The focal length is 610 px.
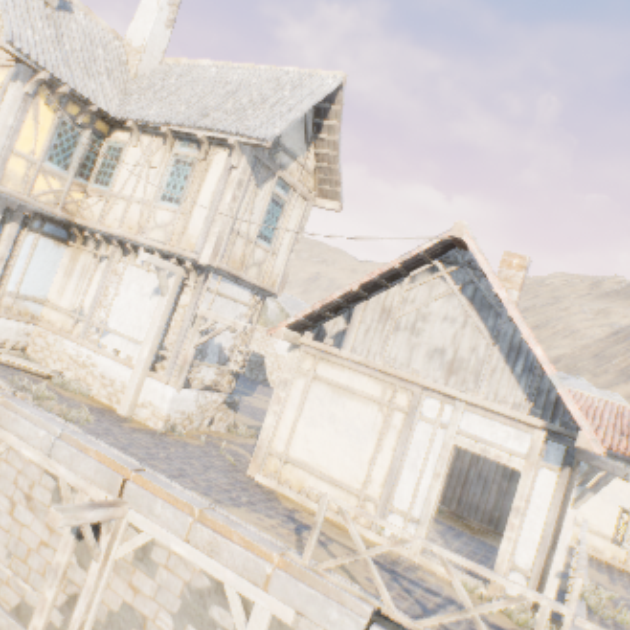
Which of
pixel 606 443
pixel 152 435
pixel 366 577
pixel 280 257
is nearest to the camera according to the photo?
pixel 366 577

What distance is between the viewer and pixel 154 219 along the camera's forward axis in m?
14.9

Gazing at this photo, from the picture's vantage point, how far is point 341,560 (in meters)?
8.75

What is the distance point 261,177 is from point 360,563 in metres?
9.01

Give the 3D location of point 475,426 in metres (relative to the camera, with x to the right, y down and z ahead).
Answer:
(2.84, 1.94, 11.74)

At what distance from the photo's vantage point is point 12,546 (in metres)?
10.8

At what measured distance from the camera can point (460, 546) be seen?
46.5ft

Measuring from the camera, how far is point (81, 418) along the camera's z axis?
1226cm

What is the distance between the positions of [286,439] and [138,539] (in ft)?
13.2

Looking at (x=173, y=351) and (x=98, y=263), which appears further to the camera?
(x=98, y=263)

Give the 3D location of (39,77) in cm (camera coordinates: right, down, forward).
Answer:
(-643, -554, 1321)

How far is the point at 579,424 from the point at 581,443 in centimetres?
29

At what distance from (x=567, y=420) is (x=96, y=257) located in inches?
467

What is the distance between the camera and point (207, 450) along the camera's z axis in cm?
1407

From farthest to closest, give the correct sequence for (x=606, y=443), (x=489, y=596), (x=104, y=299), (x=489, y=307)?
(x=606, y=443)
(x=104, y=299)
(x=489, y=307)
(x=489, y=596)

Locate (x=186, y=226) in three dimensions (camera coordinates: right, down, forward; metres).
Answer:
(-3.14, -2.17, 14.43)

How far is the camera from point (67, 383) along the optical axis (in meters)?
14.8

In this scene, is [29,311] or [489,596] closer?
[489,596]

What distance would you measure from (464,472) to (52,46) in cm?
1512

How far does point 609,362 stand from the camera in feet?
244

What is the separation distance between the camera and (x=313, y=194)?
58.6 ft

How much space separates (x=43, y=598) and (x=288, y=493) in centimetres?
482
